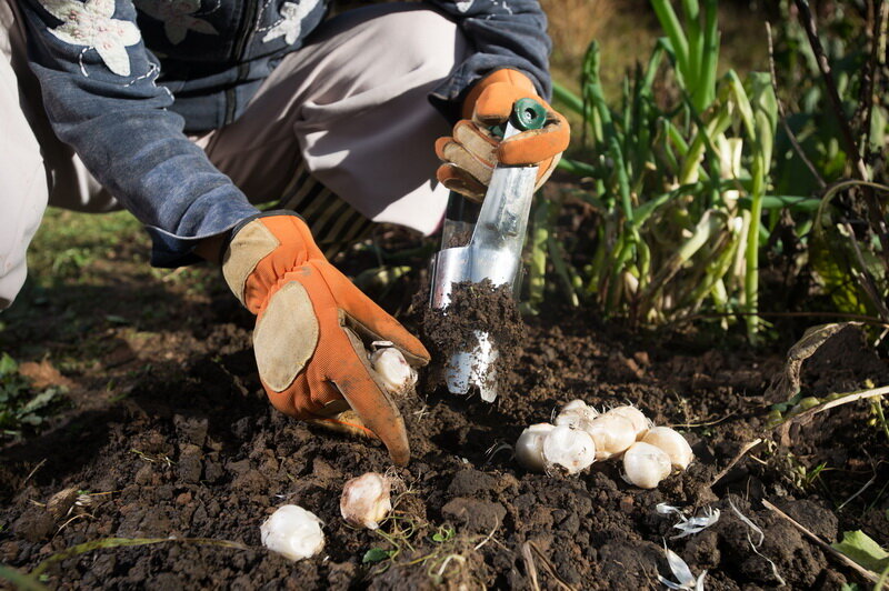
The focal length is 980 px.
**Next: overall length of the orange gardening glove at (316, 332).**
About 8.9 inches.

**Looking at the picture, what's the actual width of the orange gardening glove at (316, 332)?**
About 4.0 inches.

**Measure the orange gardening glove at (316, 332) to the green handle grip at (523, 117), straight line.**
About 9.9 inches.

